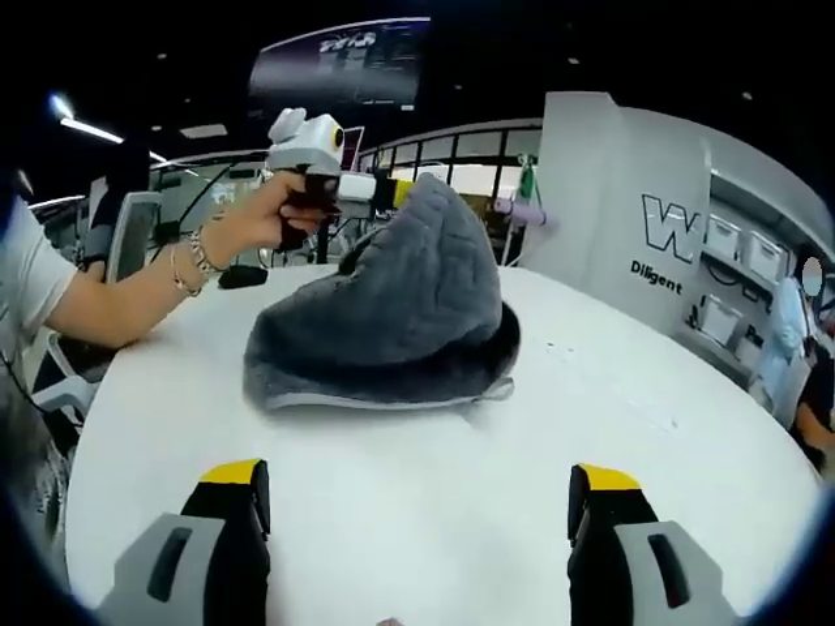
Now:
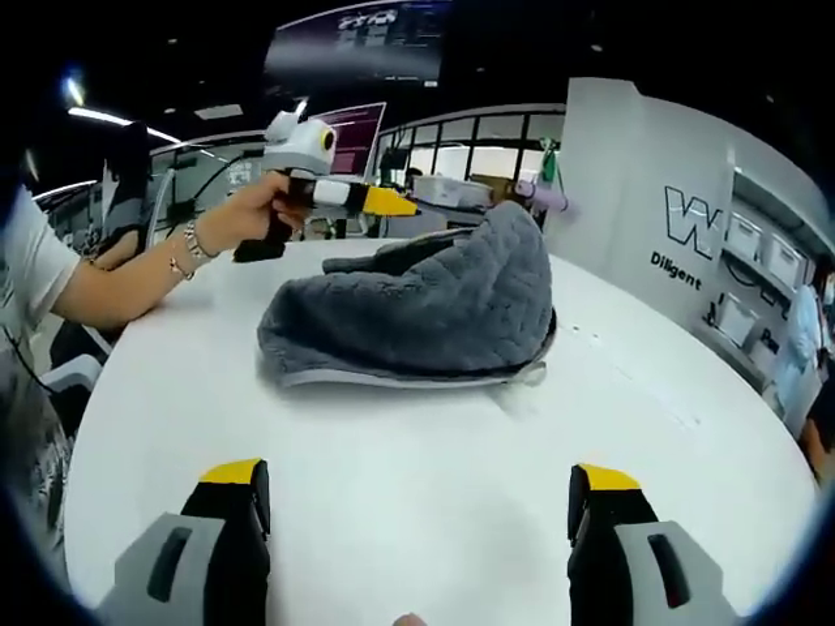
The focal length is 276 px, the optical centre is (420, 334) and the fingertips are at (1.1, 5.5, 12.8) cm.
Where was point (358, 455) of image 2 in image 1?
[339, 472]
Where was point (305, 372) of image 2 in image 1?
[288, 395]
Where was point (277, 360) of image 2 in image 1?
[261, 384]
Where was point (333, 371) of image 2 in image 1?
[313, 394]
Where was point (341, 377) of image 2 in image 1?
[321, 400]
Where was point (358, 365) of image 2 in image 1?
[335, 388]
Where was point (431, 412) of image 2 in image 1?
[408, 433]
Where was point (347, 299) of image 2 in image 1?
[312, 308]
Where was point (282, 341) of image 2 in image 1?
[266, 366]
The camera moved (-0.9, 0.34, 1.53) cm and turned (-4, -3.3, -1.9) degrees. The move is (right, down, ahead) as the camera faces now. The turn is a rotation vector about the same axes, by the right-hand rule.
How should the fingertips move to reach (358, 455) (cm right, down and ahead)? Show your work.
Match in image 1: (339, 472)
Lens distortion: too large to triangulate
Depth by eye ≈ 15.0 cm
Right of the camera ≈ -3.7 cm
Down from the camera ≈ 7.2 cm
From the fingertips = (right, down, depth) - fingertips = (-3.7, 7.2, 15.0) - (1.1, 5.5, 12.8) = (-4.8, 1.7, 2.2) cm
Between the fingers? no
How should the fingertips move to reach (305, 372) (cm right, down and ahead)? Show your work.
Match in image 1: (288, 395)
Lens distortion: small
Corrected for the turn = (288, 395) rotated by (4, 3.3, 1.9) degrees = (307, 370)
Disparity in x = 307 - 305 = 2 px, too small to triangulate
Depth by eye ≈ 16.3 cm
Right of the camera ≈ -7.2 cm
Down from the camera ≈ 2.4 cm
From the fingertips = (right, down, depth) - fingertips = (-7.2, 2.4, 16.3) - (1.1, 5.5, 12.8) = (-8.3, -3.1, 3.5) cm
Between the fingers? no
